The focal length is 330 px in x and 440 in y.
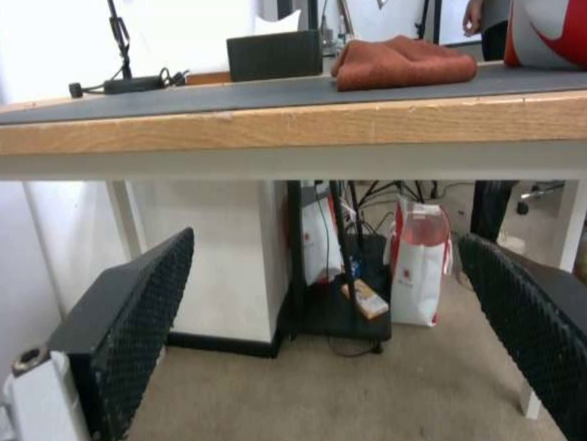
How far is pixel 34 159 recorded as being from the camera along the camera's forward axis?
0.331 metres

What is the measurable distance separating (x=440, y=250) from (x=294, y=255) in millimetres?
523

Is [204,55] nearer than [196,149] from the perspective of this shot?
No

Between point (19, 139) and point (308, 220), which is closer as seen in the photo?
point (19, 139)

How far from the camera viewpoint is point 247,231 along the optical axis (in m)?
1.068

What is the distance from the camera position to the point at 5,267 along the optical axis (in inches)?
44.98

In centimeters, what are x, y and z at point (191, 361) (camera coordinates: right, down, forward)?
(-38.9, 40.4, 123.9)

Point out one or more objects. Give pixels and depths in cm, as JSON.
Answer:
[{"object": "towel", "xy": [404, 62], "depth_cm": 32.6}]

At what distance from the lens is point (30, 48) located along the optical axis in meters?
1.097

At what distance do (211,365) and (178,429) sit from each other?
22.0 centimetres

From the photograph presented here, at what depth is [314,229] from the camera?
120.6 centimetres

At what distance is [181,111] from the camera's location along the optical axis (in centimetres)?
28.9

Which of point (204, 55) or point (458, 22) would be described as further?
point (458, 22)

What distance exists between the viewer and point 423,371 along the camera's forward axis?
108.3 cm

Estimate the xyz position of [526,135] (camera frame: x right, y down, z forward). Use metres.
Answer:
(0.165, -0.045, 0.228)

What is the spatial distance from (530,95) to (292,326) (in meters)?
1.052

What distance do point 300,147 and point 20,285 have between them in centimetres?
138.5

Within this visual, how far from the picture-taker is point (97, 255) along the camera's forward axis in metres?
1.266
